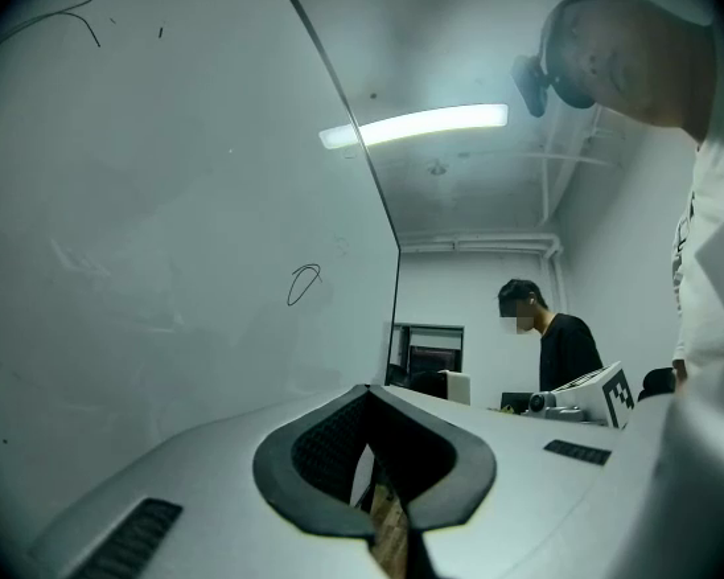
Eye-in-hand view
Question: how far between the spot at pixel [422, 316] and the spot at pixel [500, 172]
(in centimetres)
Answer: 191.3

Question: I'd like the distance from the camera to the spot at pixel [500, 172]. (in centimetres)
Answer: 156.1

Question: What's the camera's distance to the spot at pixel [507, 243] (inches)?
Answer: 86.9

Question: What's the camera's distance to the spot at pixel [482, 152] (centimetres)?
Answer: 140.3

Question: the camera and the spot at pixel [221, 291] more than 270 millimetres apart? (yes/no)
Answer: No

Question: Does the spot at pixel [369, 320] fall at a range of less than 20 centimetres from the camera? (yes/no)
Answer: No

